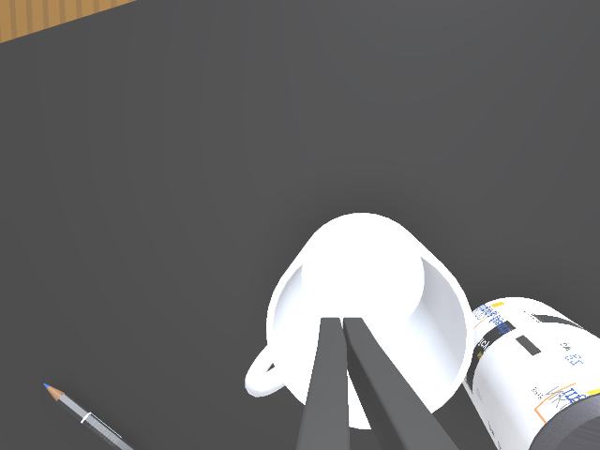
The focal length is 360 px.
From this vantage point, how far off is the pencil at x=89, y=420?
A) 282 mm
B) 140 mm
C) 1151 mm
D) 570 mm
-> A
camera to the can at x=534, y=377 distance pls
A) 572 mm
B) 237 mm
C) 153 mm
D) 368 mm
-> C
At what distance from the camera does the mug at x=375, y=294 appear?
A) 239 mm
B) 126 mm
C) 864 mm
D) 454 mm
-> A
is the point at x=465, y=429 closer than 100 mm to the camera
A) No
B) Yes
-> A
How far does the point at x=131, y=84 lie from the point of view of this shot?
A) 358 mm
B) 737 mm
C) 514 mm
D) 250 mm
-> D
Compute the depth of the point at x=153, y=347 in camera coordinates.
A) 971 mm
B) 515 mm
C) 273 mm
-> C
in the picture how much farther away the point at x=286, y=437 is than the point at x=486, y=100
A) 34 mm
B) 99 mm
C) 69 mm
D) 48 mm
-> D
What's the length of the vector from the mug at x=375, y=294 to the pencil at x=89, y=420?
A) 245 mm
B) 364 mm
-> A
